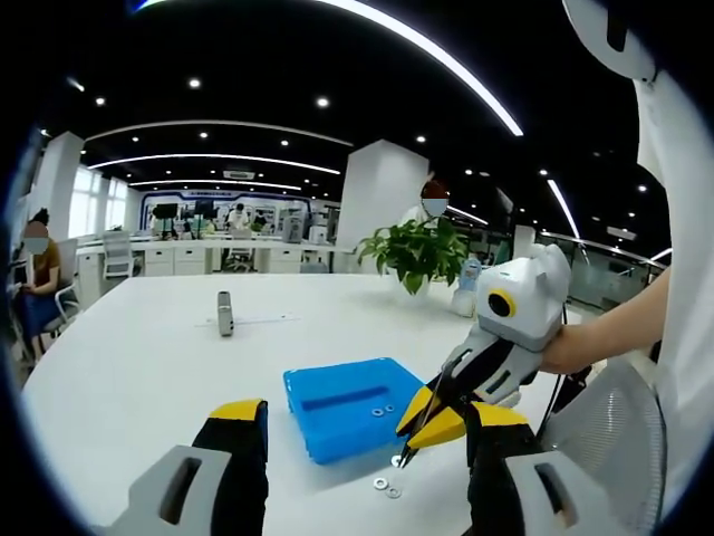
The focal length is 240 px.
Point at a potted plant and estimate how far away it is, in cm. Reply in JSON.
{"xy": [422, 251], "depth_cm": 70.9}
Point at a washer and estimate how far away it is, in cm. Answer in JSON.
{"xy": [380, 485], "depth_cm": 17.8}
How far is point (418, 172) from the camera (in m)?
3.178
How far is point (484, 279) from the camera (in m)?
0.174
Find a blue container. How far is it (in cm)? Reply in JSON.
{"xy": [333, 401], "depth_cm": 30.0}
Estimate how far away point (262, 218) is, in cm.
477.9
